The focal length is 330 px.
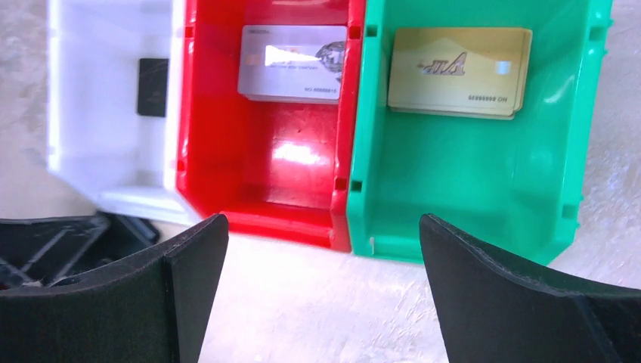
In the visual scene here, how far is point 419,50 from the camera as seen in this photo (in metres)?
0.235

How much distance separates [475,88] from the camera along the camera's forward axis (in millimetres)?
230

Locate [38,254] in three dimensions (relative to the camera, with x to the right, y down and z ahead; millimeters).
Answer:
(-233, 54, 262)

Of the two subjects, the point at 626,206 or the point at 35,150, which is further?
the point at 35,150

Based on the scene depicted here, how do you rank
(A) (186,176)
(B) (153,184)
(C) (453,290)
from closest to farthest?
1. (C) (453,290)
2. (A) (186,176)
3. (B) (153,184)

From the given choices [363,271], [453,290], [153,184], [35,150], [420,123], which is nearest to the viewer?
[453,290]

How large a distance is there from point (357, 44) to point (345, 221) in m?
0.107

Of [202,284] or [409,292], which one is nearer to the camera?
[202,284]

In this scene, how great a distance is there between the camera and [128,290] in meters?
0.075

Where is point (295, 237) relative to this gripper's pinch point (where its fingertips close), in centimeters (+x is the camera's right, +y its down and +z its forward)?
(-2.2, 2.3, 9.9)

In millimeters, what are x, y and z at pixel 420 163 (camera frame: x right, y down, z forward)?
(74, -19, 260)

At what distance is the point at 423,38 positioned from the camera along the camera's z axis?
233mm

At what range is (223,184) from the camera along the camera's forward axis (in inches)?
10.53

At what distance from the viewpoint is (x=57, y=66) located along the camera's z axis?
0.249 meters

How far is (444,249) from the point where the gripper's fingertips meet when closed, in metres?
0.055

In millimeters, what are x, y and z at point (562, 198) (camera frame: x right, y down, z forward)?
(121, 6, 167)

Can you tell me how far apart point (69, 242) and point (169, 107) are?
0.543 ft

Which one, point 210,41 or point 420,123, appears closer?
point 210,41

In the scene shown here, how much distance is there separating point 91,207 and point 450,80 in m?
0.376

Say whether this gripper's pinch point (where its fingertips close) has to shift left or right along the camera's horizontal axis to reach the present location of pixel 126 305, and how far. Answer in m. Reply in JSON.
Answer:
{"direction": "left", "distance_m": 0.044}

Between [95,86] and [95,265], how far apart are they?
0.564ft

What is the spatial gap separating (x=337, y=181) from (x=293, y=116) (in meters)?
0.106

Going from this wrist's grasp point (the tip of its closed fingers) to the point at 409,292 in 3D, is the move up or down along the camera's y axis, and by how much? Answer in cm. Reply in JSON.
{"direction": "down", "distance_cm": 7.2}

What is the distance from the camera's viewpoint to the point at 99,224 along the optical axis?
0.306 m

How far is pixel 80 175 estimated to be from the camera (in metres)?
0.273

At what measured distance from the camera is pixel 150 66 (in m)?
0.314

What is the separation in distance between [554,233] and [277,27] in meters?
0.232
